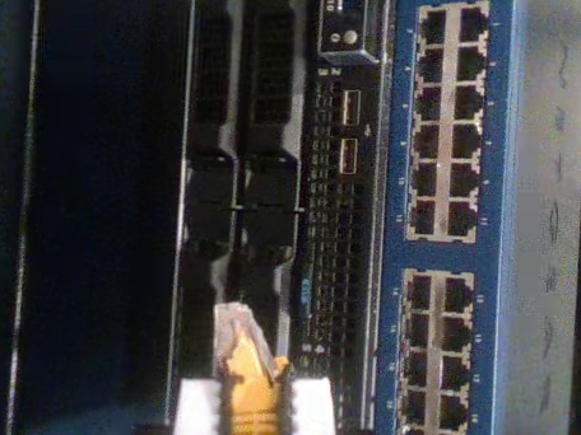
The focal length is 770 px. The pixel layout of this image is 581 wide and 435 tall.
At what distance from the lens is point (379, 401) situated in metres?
0.30

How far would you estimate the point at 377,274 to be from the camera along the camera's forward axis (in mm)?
300

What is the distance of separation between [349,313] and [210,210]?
73mm

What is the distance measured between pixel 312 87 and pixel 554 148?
0.13 m

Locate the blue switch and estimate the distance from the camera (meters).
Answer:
(458, 247), 0.291 meters

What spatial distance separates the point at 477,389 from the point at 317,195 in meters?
0.09

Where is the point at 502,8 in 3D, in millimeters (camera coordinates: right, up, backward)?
(77, 77, -290)

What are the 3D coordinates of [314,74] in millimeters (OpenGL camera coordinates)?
(9, 56, -307)

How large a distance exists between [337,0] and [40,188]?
175 millimetres

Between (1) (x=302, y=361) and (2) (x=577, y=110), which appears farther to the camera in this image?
(2) (x=577, y=110)

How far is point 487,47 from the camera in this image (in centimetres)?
29.2

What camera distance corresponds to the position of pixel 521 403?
12.67 inches

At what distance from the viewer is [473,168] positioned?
291mm

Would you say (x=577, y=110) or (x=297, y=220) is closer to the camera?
(x=297, y=220)

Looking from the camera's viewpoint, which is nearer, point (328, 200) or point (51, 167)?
point (328, 200)

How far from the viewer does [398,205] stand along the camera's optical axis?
0.30 m

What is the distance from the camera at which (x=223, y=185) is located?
0.32 metres

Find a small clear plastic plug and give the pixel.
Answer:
(235,333)

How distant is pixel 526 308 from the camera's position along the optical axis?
1.060 feet
